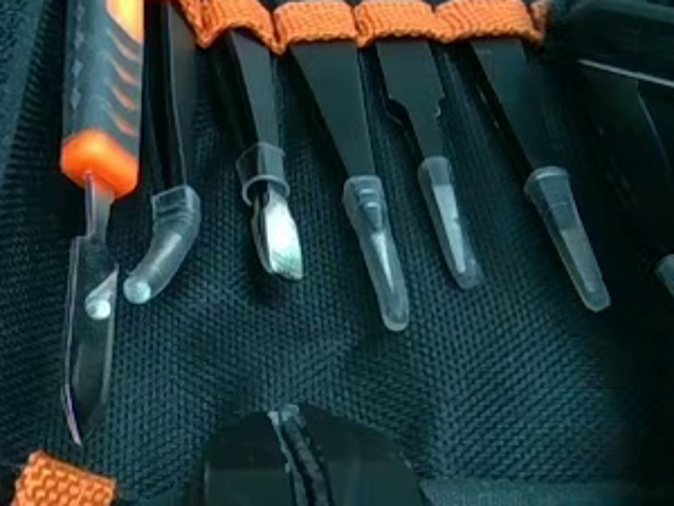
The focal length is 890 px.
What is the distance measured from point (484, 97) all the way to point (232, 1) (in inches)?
1.67

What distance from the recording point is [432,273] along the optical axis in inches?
4.88

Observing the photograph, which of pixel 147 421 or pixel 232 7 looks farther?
pixel 232 7

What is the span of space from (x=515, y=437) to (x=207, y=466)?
0.156 ft

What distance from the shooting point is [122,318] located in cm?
11.0

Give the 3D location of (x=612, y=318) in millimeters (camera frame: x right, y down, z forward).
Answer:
(36, 9, 123)

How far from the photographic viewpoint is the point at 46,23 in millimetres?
111

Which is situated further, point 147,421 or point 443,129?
point 443,129

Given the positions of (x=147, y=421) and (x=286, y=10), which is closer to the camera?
(x=147, y=421)

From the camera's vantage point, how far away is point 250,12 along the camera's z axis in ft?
0.466

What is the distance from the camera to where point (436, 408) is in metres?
0.110

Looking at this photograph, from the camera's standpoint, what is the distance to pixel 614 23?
145 mm

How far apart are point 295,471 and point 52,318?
4.1cm

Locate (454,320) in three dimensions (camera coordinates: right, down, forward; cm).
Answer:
(1.5, 0.9, 11.9)

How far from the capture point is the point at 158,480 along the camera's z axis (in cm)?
9.9

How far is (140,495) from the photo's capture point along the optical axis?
9.7 centimetres

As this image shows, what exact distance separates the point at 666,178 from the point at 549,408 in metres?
0.043

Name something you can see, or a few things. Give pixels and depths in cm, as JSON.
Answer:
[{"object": "tweezers", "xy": [423, 111], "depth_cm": 14.0}]
